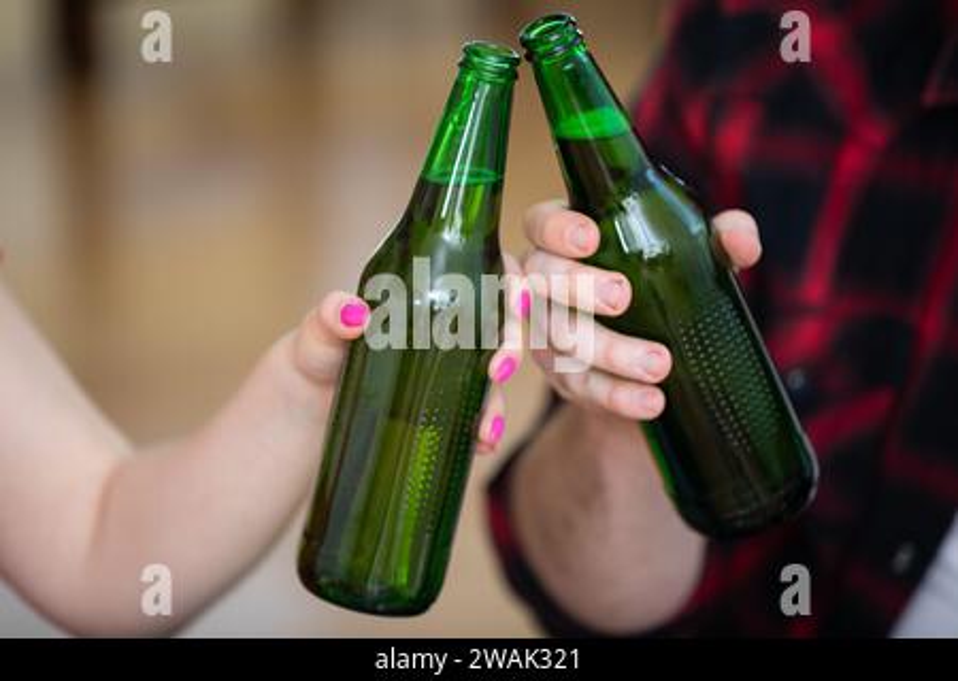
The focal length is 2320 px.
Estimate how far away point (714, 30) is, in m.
1.204
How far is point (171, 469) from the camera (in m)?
1.032
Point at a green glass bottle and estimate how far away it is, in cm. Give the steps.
Location: (422, 371)
Edge pixels: (362, 609), (490, 43)
Size in the image = √((490 − 362)² + (609 − 43)²) = 580 px
Physical size ≈ 22.5 cm
Distance from the camera = focal length × physical size ÷ size in the image = 2320 × 22.5 ÷ 580 = 90.0 cm
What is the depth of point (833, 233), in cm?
117.0
